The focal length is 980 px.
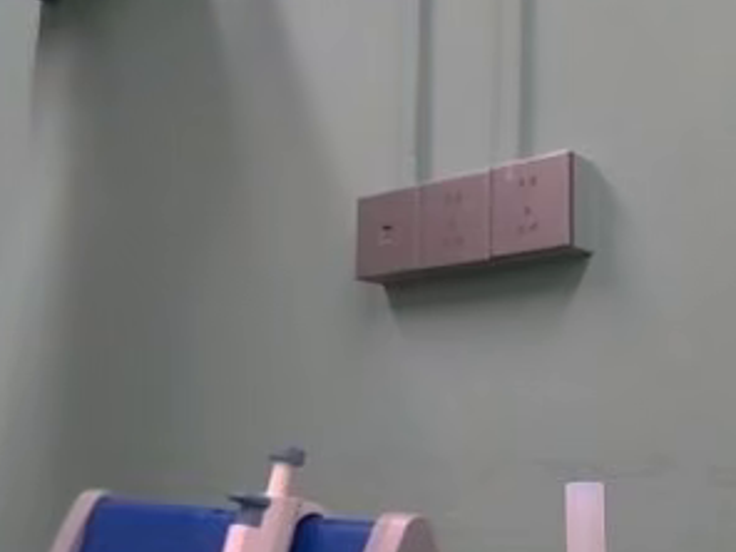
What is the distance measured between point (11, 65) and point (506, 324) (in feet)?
3.807

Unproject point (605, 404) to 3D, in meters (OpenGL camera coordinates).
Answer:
(0.203, -0.110, -0.817)

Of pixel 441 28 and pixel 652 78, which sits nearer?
pixel 652 78

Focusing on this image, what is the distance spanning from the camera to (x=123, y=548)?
618 millimetres

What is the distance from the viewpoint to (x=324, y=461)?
1052mm

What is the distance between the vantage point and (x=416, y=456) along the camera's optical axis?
3.156 ft

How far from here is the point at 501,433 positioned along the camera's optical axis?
890 millimetres

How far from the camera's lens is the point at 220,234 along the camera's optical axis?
49.10 inches

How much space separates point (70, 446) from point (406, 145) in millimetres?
698

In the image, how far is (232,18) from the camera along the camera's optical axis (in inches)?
51.33

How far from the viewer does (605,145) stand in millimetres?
860

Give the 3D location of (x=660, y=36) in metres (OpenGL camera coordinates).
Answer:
(0.255, 0.211, -0.839)

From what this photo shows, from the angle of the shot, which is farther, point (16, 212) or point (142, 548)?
point (16, 212)

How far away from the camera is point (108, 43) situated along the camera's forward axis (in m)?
1.524

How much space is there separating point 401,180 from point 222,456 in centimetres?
39.8

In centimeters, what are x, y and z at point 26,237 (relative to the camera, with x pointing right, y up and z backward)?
(-51.6, 5.7, -160.8)

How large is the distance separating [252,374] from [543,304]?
41.2 centimetres

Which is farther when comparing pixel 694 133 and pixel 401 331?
pixel 401 331

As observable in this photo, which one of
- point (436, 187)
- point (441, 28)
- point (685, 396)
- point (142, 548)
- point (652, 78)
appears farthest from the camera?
point (441, 28)

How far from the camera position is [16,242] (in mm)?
1631

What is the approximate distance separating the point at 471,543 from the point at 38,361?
85.7 centimetres

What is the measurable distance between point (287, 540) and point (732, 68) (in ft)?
1.767

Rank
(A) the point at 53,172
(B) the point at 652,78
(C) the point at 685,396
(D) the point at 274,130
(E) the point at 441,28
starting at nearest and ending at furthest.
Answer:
1. (C) the point at 685,396
2. (B) the point at 652,78
3. (E) the point at 441,28
4. (D) the point at 274,130
5. (A) the point at 53,172
